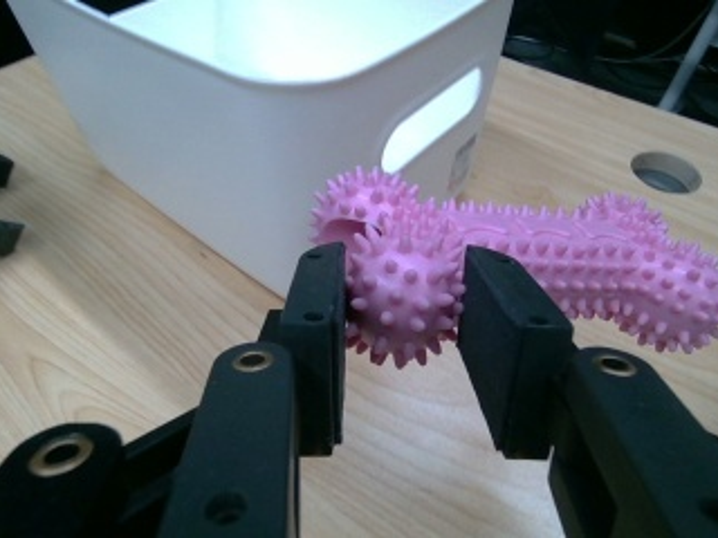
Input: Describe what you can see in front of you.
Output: Two black gripper fingers are around the end of a pink, spiky toy above a pale wooden table. A white plastic bin with a cut-out handle stands behind it. The area beyond the table is dark, with a few cables and a light-coloured pole on the right.
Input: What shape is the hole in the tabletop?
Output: Round
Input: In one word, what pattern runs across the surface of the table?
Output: Woodgrain
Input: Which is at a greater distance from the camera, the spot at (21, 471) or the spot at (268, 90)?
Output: the spot at (268, 90)
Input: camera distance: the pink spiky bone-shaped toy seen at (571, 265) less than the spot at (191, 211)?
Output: yes
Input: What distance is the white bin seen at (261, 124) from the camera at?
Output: 175 mm
